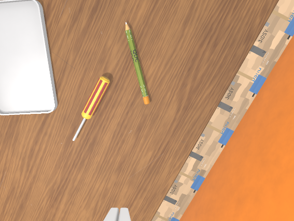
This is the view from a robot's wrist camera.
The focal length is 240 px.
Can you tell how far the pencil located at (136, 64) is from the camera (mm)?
373
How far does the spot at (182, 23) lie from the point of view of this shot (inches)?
14.3
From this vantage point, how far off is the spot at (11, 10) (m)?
0.371
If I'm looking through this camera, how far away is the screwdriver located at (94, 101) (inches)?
15.0
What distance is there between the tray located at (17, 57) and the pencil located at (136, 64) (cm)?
20.0
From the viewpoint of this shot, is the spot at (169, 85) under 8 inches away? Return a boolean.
false
